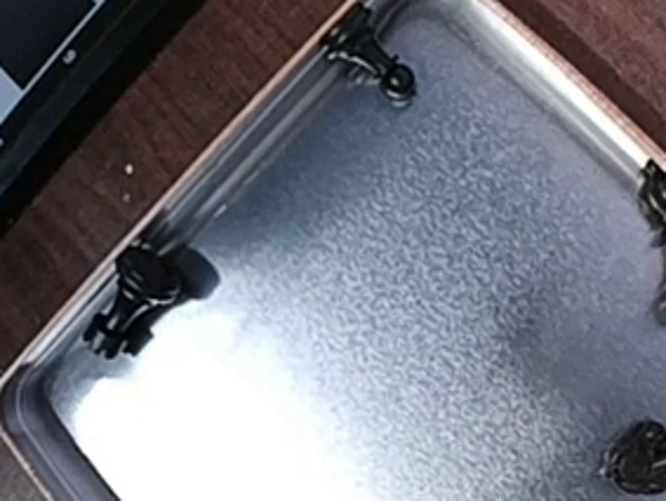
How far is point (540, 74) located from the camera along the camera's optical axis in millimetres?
190

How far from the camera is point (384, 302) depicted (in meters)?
0.194

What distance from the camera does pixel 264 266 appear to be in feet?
0.659

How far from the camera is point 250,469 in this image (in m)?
0.196

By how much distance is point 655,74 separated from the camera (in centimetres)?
18.6

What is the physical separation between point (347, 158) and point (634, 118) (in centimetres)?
7.3

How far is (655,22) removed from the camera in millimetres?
187

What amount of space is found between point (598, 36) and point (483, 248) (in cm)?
6.1

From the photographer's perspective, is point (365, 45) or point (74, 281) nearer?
point (365, 45)

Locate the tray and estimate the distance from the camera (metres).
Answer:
(380, 382), 0.192 metres

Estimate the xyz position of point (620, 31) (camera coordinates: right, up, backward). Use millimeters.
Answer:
(73, 54, -189)

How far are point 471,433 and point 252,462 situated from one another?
55mm

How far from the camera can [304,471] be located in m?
0.194

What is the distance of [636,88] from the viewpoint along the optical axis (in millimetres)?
187

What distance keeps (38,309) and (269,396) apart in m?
0.072

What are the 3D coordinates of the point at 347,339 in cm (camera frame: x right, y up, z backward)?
(0.4, -2.2, -19.5)

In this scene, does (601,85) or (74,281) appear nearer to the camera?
(601,85)
